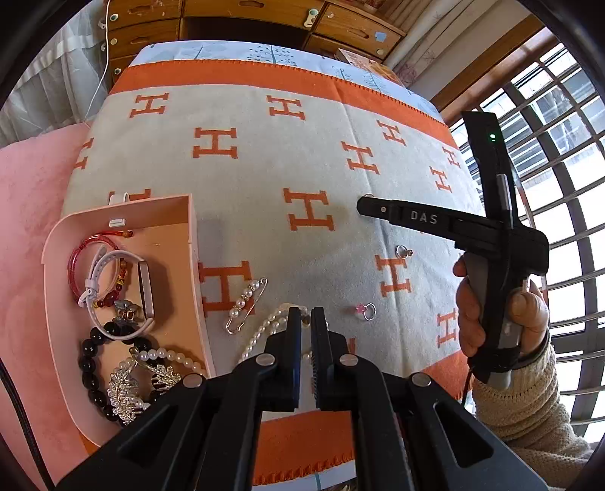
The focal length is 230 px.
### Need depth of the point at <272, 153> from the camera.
22.6 cm

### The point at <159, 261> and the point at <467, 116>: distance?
26.1 cm

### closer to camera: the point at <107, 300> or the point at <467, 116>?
The point at <467, 116>

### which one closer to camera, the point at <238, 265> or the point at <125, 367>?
The point at <125, 367>

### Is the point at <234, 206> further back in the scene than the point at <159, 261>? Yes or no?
Yes

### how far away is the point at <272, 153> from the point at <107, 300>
20.8 cm

